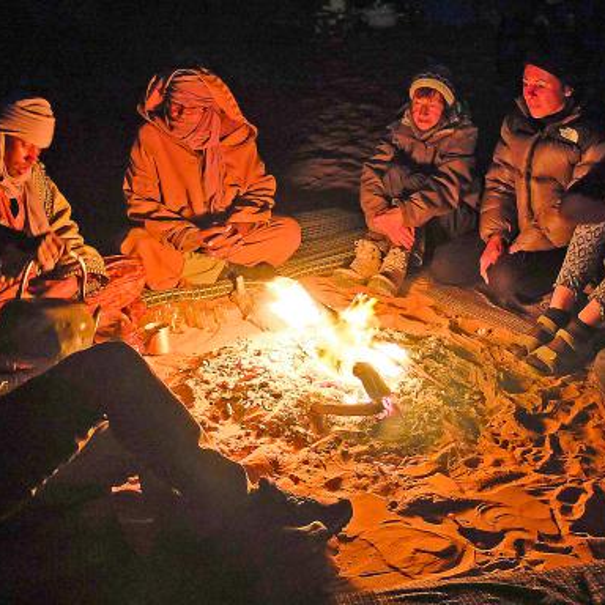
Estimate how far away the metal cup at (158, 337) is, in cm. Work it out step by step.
Opposite edges: (157, 322), (157, 356)
Actual size ≈ 22.9 cm
Size in the image = 356 - 322 = 34 px
Focal length ≈ 690 px
Depth = focal length × actual size / size in the image = 690 × 22.9 / 34 = 464.7 cm
